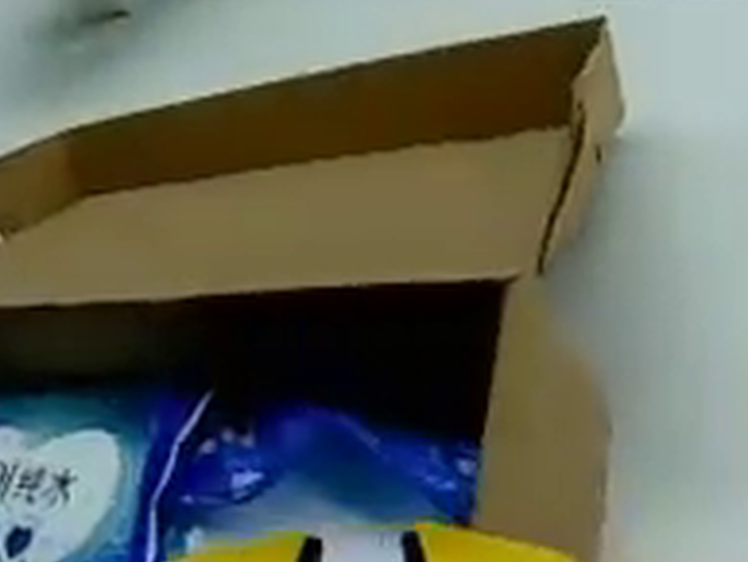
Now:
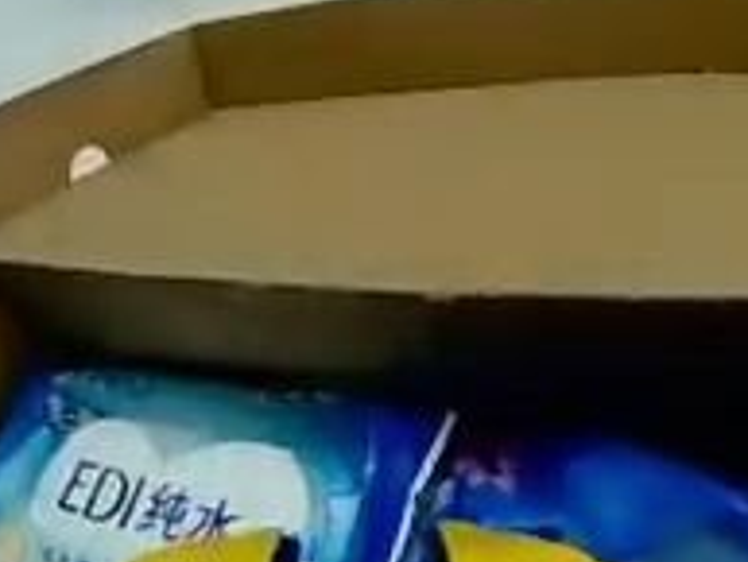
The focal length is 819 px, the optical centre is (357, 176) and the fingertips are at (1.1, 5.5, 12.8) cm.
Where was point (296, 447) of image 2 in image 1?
[115, 429]
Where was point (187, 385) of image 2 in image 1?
[49, 396]
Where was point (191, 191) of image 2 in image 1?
[56, 248]
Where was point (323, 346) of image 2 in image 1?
[136, 354]
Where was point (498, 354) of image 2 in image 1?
[233, 342]
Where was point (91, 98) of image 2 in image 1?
out of view
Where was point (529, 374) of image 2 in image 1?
[243, 357]
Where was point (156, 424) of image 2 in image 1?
[28, 426]
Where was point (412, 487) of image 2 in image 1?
[174, 444]
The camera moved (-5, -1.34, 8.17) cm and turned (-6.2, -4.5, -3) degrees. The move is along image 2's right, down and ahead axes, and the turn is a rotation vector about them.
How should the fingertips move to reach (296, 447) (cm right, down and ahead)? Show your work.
In image 1: (115, 429)
Lens distortion: too large to triangulate
Depth: about 19.3 cm
Right of the camera: about -1.5 cm
Down from the camera: about 6.7 cm
Offset = (right, down, depth) - fingertips = (-1.5, 6.7, 19.3) - (1.1, 5.5, 12.8) = (-2.6, 1.2, 6.5) cm
Between the fingers? no
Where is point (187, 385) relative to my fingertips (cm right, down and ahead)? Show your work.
In image 1: (49, 396)
Lens distortion: too large to triangulate
Depth: about 22.7 cm
Right of the camera: about -4.9 cm
Down from the camera: about 6.0 cm
Offset = (right, down, depth) - fingertips = (-4.9, 6.0, 22.7) - (1.1, 5.5, 12.8) = (-6.0, 0.5, 9.9) cm
Between the fingers? no
